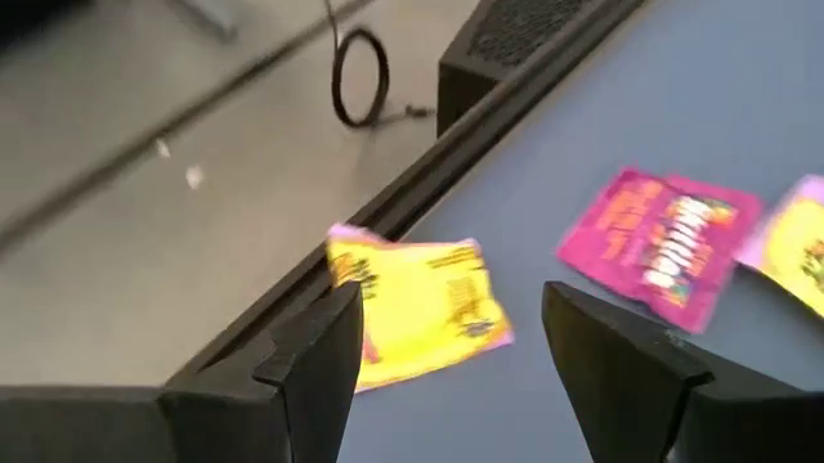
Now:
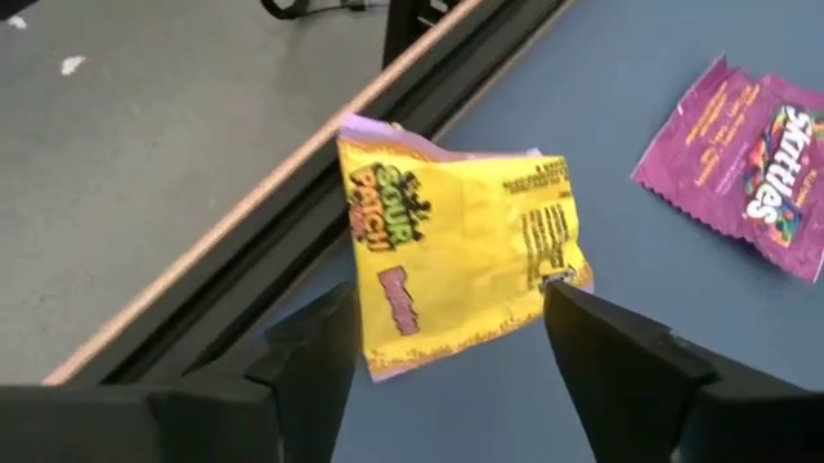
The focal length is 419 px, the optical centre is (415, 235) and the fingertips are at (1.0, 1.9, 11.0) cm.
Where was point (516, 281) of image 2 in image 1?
[445, 327]
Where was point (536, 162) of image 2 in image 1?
[451, 248]
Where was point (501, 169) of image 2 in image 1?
[424, 253]
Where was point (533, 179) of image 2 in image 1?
[448, 259]
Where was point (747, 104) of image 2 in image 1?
[650, 198]
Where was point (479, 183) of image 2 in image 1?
[409, 262]
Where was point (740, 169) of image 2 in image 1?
[639, 245]
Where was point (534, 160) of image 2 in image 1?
[451, 246]
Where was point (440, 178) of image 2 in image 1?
[385, 260]
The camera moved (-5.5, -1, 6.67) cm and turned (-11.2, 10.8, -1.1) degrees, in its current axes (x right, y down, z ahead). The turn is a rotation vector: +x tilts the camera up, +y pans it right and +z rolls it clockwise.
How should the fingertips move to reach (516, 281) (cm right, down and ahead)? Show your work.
Match in image 1: (445, 327)
Lens distortion: small
Corrected for the turn = (445, 327) rotated by (11.2, -10.8, 1.1) degrees = (365, 243)
Disparity in x = 365 - 516 = -151 px
Pixels from centre = 365 - 415 = -50 px
Depth = (focal length * move right - pixels from centre * move ahead) / disparity = (419 * (-5.5) - (-50) * 6.67) / (-151) = (-2304.5 - (-333.5)) / (-151) = -1971 / (-151) = 13.1 cm
Right of the camera = (x - centre x) * depth / focal length = (516 - 415) * 13.1 / 419 = 3.2 cm
Down from the camera = (y - centre y) * depth / focal length = (281 - 235) * 13.1 / 419 = 1.4 cm
From the fingertips = (right, down, depth) - fingertips = (3.2, 1.4, 13.1) - (1.0, 1.9, 11.0) = (2.2, -0.5, 2.1) cm
Between the fingers? no
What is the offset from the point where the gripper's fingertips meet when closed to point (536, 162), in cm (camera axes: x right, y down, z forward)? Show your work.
Match in image 1: (451, 248)
Lens distortion: small
Corrected for the turn = (451, 248) rotated by (11.2, -10.8, 1.1) degrees = (372, 165)
Disparity in x = 372 - 536 = -164 px
Pixels from centre = 372 - 415 = -43 px
Depth = (focal length * move right - pixels from centre * move ahead) / disparity = (419 * (-5.5) - (-43) * 6.67) / (-164) = (-2304.5 - (-286.81)) / (-164) = -2017.69 / (-164) = 12.3 cm
Right of the camera = (x - centre x) * depth / focal length = (536 - 415) * 12.3 / 419 = 3.6 cm
Down from the camera = (y - centre y) * depth / focal length = (162 - 235) * 12.3 / 419 = -2.1 cm
From the fingertips = (right, down, depth) - fingertips = (3.6, -2.1, 12.3) - (1.0, 1.9, 11.0) = (2.6, -4.0, 1.3) cm
Between the fingers? no
